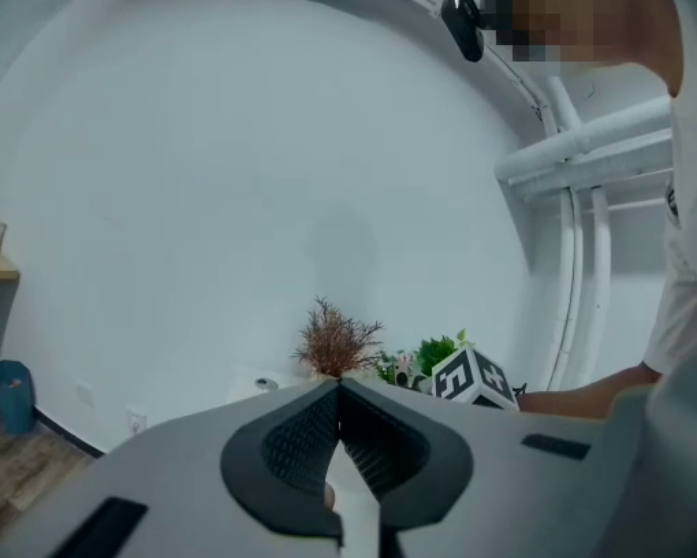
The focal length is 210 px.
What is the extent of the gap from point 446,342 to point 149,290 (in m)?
0.963

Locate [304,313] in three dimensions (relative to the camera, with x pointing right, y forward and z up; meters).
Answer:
(-0.137, 0.623, -0.108)

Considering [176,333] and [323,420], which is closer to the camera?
[323,420]

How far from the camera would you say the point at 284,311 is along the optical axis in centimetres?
60.4

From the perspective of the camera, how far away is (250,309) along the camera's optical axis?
1.865 feet

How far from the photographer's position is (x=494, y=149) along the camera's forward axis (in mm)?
1021

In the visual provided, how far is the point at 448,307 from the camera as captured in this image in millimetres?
844

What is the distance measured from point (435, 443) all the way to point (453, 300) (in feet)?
2.980

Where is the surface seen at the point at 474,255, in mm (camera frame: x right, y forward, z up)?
(606, 910, 115)

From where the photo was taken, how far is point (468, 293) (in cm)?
89.0

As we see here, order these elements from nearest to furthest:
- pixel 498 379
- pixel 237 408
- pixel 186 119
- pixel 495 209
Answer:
1. pixel 237 408
2. pixel 498 379
3. pixel 186 119
4. pixel 495 209

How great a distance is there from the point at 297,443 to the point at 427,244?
0.826 meters

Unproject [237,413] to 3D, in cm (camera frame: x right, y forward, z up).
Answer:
(-4.4, 6.7, -5.4)

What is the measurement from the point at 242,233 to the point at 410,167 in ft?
2.246

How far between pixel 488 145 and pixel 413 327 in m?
1.181

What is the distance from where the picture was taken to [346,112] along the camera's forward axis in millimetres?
672

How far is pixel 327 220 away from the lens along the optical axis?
0.649 meters

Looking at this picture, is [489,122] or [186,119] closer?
[186,119]

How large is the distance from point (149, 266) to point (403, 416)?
0.723m

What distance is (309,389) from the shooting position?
94 mm

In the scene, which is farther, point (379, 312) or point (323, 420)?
point (379, 312)

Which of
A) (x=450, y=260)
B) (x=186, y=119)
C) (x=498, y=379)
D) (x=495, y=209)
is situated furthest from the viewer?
(x=495, y=209)

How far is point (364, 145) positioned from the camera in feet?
2.287
